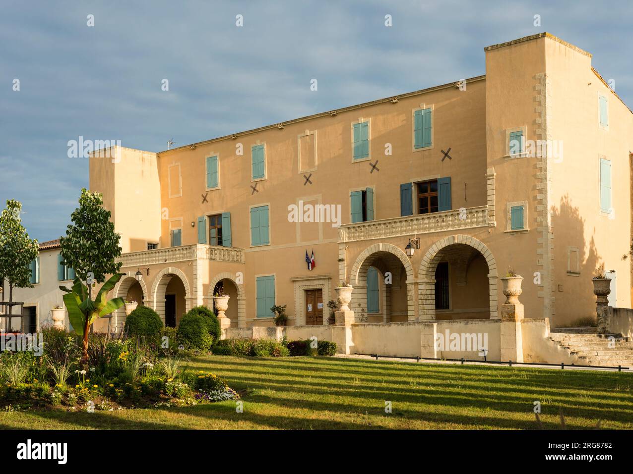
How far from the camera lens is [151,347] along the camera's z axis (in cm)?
2189

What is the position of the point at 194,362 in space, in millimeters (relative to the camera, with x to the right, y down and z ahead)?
(-3502, 3609, 21569)

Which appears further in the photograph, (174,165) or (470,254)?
(174,165)

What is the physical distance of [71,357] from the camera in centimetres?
1514

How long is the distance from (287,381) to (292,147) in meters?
21.3

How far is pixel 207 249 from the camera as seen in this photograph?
3652 centimetres

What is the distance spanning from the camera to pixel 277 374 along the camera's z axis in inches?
710

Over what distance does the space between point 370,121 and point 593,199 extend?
1022 centimetres

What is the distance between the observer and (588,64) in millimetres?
29700

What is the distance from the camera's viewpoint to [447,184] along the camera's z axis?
3109cm

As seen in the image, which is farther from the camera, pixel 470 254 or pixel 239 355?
pixel 470 254

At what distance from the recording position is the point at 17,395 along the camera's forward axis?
42.4 feet

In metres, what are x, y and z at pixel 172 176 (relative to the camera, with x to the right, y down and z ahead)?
(-7.99, -3.39, 41.60)

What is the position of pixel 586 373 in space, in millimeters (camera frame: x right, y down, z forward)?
(6524, 3307, 18142)

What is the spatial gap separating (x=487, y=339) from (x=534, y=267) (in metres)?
4.74

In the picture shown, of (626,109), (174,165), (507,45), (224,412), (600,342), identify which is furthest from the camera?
(174,165)

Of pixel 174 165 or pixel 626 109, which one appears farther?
pixel 174 165

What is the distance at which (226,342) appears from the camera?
27.1 meters

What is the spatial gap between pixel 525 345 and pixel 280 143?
18.3m

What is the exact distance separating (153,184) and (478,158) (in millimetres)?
19439

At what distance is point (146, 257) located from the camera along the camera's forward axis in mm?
38696

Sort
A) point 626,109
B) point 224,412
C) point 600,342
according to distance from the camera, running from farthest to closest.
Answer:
point 626,109 > point 600,342 > point 224,412
